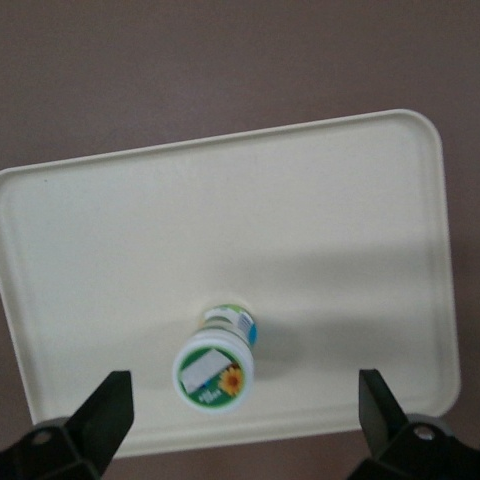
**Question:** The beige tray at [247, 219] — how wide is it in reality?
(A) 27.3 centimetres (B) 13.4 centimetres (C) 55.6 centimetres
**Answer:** (A) 27.3 centimetres

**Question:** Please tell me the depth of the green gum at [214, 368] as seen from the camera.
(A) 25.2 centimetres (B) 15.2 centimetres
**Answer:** (A) 25.2 centimetres

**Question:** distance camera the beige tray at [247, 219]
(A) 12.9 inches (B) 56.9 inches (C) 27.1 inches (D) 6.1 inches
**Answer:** (A) 12.9 inches

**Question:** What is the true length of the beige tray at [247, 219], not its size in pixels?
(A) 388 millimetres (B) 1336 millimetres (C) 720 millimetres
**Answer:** (A) 388 millimetres

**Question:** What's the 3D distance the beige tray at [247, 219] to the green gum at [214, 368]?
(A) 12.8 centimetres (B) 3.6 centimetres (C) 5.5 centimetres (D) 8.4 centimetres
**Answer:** (A) 12.8 centimetres

